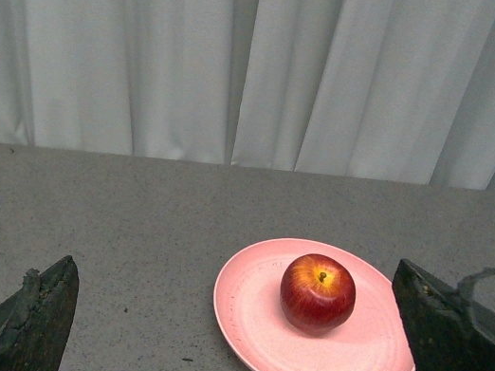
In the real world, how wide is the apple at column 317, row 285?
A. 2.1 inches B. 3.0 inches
B

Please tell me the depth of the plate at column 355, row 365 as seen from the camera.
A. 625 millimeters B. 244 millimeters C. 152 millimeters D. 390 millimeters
D

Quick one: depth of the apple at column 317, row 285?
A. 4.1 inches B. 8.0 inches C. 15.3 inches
C

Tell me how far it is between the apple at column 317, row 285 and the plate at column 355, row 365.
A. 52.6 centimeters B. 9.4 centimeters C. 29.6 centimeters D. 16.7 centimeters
B

